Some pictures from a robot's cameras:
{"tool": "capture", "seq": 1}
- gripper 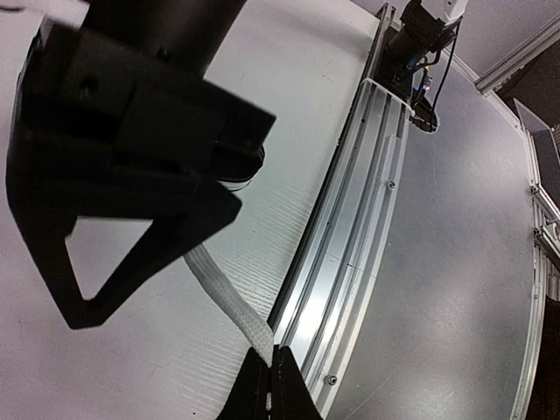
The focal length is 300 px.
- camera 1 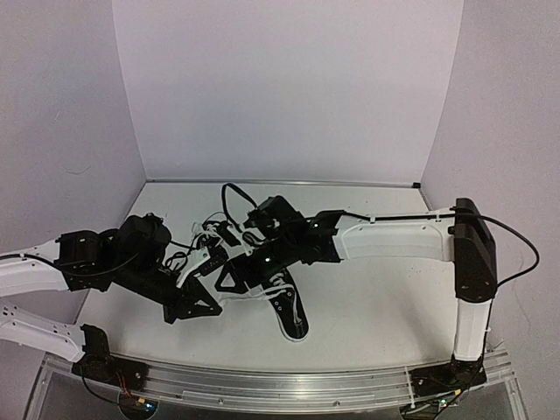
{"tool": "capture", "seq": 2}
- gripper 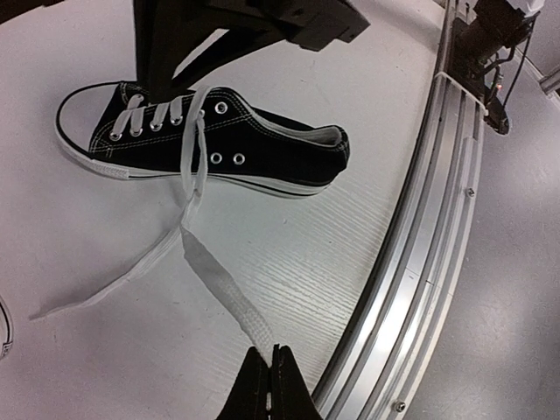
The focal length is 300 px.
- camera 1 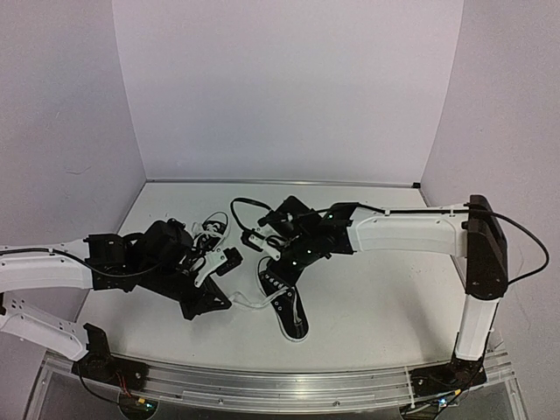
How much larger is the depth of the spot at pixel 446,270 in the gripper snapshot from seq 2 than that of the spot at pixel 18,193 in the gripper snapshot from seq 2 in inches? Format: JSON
{"estimate_in": 2}

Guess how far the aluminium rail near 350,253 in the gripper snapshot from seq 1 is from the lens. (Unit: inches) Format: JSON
{"estimate_in": 12}

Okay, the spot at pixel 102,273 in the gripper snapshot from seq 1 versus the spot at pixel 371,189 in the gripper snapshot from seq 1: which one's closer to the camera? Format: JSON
{"estimate": "spot at pixel 102,273 in the gripper snapshot from seq 1"}

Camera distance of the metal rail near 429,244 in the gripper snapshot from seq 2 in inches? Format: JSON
{"estimate_in": 11}

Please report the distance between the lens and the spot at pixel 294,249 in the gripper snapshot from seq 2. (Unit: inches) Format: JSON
{"estimate_in": 10}

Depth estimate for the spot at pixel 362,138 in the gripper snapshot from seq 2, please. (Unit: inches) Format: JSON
{"estimate_in": 12}

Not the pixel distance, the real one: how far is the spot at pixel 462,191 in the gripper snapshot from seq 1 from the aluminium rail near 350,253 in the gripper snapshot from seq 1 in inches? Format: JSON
{"estimate_in": 10}

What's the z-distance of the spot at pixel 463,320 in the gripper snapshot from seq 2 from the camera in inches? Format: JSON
{"estimate_in": 10}

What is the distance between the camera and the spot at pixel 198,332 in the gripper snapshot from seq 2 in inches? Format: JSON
{"estimate_in": 8}

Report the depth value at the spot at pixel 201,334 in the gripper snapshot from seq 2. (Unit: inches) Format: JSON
{"estimate_in": 9}

